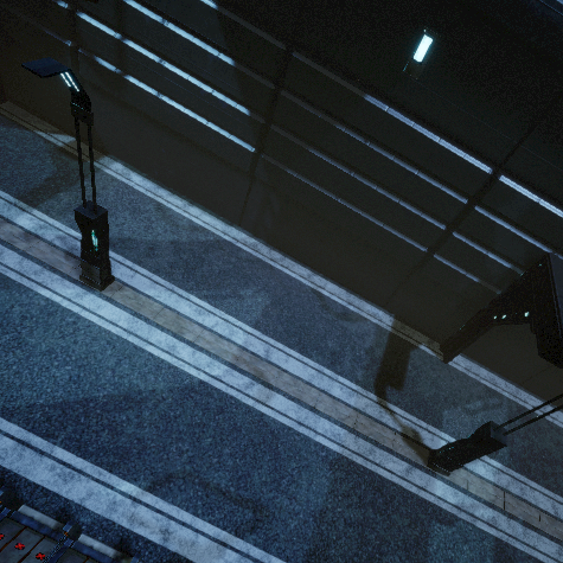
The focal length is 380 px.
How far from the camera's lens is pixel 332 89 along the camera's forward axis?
9.94 metres

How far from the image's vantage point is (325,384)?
1080cm

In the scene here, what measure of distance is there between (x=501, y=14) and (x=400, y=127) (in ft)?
9.32

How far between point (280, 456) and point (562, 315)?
7391 millimetres

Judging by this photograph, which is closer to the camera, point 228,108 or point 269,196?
point 228,108

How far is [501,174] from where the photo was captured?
947 cm

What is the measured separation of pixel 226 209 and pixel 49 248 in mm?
5451

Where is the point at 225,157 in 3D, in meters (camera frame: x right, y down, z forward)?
(-1.65, -3.76, 12.37)

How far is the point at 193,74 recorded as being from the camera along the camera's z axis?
1147cm

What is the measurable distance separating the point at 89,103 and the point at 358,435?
9.56 metres

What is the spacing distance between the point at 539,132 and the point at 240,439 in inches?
401

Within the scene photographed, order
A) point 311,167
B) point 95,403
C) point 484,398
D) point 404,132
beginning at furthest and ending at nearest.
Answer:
point 484,398 → point 311,167 → point 404,132 → point 95,403

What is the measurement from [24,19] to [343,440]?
49.1 ft

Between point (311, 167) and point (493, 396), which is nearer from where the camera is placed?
point (311, 167)

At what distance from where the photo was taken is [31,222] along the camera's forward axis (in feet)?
37.8

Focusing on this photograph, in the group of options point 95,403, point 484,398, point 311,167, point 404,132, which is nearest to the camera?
point 95,403

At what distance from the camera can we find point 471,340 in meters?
11.8

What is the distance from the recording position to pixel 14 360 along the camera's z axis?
8.86m

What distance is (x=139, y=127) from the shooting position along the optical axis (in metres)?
13.3

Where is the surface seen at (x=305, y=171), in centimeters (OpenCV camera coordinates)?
(75, -318, 1155)

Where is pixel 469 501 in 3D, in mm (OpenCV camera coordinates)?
(5289, 6196, 9629)

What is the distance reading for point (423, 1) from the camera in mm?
8390

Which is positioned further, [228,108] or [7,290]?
[228,108]
